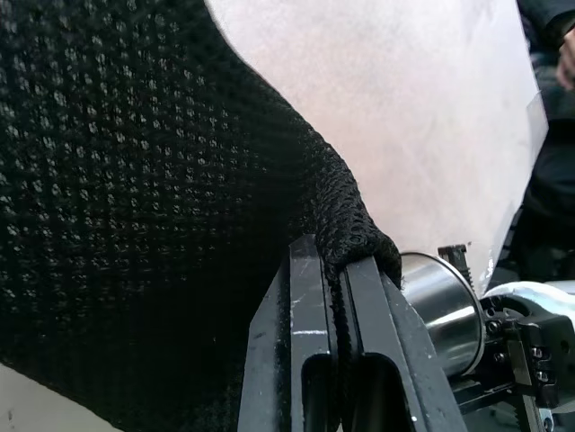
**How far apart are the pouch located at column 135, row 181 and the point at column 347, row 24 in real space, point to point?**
0.190 m

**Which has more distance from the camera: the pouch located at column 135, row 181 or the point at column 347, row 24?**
The point at column 347, row 24

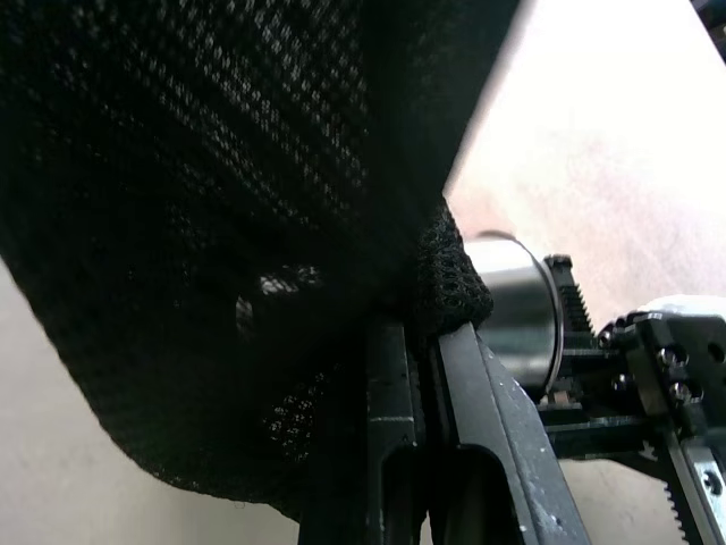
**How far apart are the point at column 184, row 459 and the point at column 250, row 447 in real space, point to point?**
0.014 m

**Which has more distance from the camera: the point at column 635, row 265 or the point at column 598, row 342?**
The point at column 635, row 265

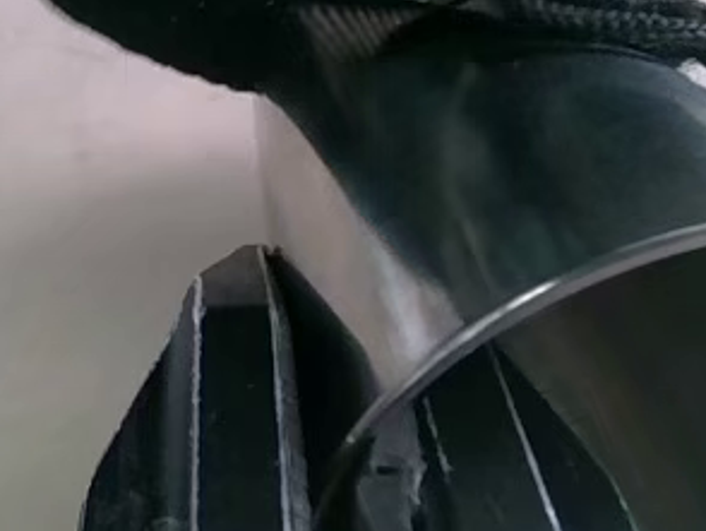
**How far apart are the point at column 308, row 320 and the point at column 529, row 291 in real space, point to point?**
0.018 m

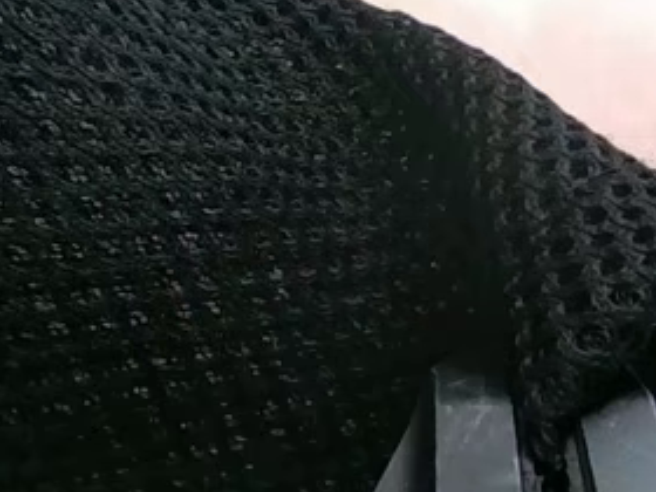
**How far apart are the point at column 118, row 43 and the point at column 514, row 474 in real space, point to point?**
0.068 m

